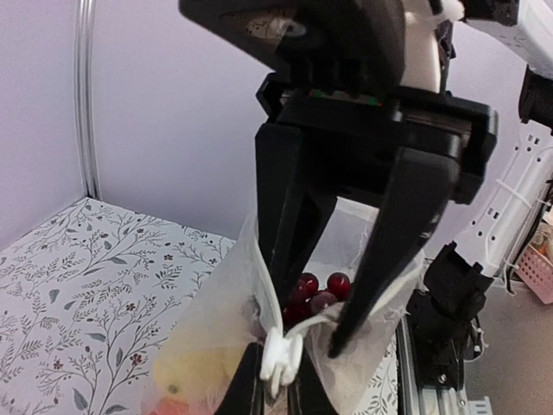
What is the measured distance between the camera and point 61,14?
1.387ft

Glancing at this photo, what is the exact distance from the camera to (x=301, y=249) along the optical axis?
4.71 inches

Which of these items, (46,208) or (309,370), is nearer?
(309,370)

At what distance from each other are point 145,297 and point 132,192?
0.339 m

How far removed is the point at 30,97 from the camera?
1.390 feet

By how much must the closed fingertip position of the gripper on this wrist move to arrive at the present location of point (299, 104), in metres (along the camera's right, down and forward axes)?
(0.009, -0.090, 0.016)

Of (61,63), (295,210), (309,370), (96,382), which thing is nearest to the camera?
(309,370)

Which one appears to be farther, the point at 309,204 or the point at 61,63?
the point at 61,63

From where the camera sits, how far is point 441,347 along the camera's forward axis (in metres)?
0.343

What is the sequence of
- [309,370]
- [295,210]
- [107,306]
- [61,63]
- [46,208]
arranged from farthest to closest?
[46,208]
[61,63]
[107,306]
[295,210]
[309,370]

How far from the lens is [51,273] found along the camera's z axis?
0.387 meters

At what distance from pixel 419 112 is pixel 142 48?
591 mm

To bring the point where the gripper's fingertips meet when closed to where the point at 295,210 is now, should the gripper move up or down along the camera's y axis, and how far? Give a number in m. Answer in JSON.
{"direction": "up", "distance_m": 0.049}

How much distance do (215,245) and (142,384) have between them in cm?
29.8

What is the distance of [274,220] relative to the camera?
10.7cm

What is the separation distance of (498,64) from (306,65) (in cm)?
55.4

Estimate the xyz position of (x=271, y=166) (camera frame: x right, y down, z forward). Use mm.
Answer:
(-1, -14, 110)

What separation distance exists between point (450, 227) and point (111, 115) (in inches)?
30.46

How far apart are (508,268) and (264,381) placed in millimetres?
681

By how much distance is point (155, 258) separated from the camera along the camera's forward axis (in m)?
0.475

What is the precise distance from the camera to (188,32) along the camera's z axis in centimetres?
47.4

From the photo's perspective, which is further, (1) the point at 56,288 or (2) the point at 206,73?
(2) the point at 206,73

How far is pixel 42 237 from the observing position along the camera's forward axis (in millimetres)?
458

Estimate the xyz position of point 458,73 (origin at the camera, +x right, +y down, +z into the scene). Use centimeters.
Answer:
(32.2, -22.9, 41.2)

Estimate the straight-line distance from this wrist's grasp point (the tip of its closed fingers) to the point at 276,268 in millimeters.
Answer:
31

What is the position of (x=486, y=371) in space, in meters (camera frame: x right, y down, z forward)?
(0.318, 0.250, 0.311)

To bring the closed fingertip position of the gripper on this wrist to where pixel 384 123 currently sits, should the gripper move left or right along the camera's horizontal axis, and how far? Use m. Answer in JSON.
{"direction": "right", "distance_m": 0.037}
